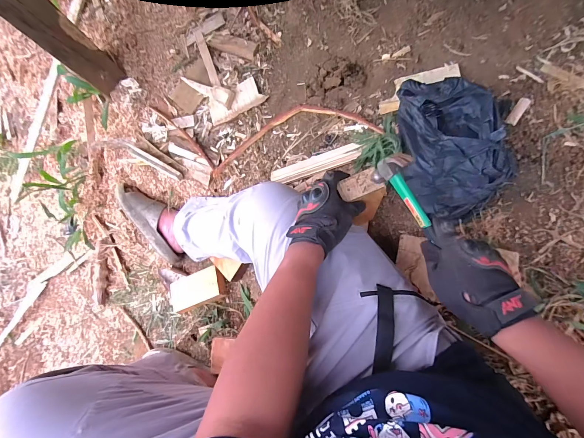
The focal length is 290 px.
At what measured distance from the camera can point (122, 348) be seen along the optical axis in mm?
977

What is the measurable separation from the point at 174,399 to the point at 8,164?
4.787ft

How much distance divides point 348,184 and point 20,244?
1.400 metres

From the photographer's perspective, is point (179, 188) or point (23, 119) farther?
point (23, 119)

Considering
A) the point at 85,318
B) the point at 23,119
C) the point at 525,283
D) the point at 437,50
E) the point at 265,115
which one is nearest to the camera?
the point at 525,283

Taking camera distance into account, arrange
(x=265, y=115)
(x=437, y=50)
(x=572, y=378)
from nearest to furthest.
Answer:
(x=572, y=378) → (x=437, y=50) → (x=265, y=115)

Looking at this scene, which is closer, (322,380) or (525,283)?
(322,380)

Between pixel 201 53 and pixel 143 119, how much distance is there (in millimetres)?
256

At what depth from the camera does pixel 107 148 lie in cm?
92.9

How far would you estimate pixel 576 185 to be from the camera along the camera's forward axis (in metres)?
0.528

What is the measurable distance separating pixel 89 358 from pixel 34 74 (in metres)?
1.090

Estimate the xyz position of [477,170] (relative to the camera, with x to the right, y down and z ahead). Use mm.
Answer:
(352, -92, 558)

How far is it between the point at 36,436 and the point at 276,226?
391mm

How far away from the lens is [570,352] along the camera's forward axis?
0.308 metres

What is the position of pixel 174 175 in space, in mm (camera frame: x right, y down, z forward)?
(-358, -131, 895)

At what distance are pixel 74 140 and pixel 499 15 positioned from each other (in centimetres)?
129.2

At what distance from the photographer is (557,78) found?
0.564 meters

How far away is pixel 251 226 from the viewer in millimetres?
559

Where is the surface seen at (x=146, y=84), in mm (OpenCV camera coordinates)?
(-420, -386, 846)

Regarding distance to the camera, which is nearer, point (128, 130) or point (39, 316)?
point (128, 130)

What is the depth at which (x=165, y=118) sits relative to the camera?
2.861 feet

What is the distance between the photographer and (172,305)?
869 mm

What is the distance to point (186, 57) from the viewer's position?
33.14 inches
